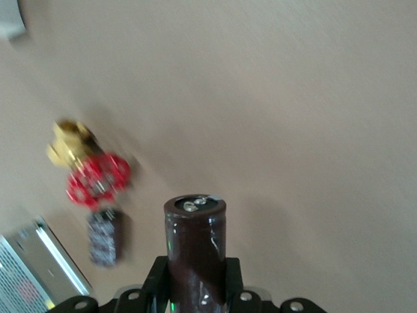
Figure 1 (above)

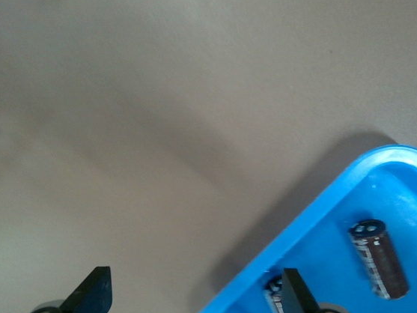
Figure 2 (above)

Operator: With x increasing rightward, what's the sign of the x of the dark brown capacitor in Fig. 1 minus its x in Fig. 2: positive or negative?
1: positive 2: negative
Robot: 2
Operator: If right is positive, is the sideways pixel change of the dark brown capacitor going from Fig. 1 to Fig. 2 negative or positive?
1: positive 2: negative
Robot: 1
